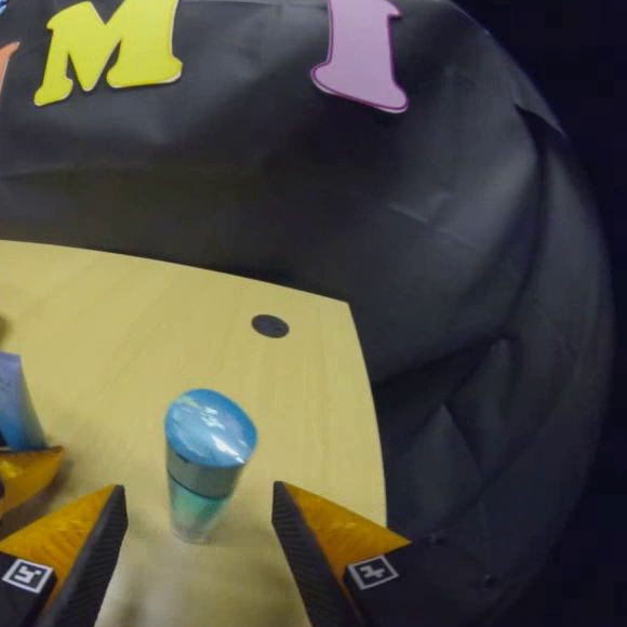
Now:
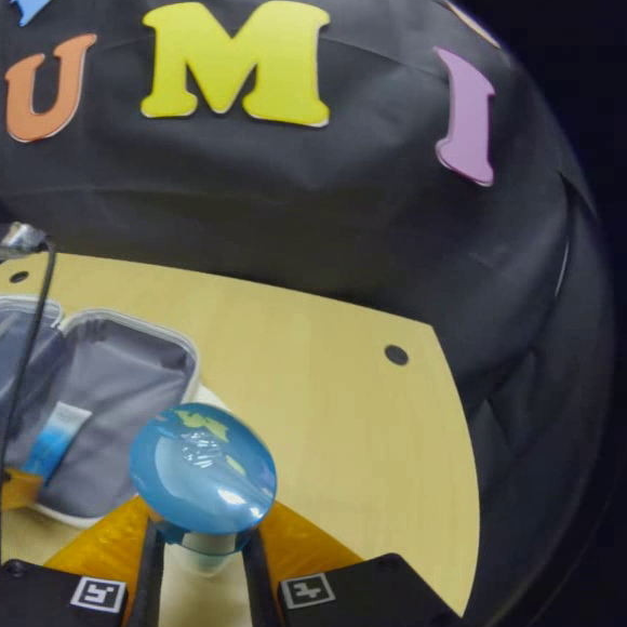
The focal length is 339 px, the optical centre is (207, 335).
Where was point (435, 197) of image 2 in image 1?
[326, 136]
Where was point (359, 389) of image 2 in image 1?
[188, 358]
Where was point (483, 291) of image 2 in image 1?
[410, 253]
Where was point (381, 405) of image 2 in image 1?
[211, 379]
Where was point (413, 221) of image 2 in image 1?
[291, 167]
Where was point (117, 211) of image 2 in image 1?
[11, 192]
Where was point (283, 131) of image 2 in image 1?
[142, 93]
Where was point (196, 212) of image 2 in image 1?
[71, 185]
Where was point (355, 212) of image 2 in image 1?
[219, 164]
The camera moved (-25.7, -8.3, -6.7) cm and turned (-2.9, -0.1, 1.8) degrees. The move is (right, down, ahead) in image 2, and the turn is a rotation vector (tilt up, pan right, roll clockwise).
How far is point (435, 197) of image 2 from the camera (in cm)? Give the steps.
Match in image 1: (326, 136)
Lens distortion: too large to triangulate
Estimated depth ≈ 45.9 cm
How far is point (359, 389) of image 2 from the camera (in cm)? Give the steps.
Match in image 1: (188, 358)
Lens distortion: too large to triangulate
Estimated depth ≈ 48.2 cm
